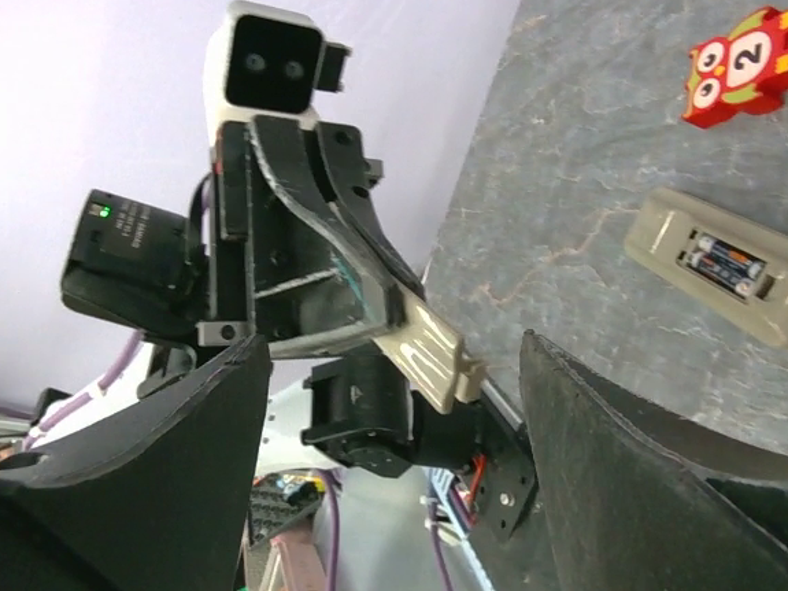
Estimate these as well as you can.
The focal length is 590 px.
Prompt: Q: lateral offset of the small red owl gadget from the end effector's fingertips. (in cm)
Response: 19.4cm to the right, roughly.

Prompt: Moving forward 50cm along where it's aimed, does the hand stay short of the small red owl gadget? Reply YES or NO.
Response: NO

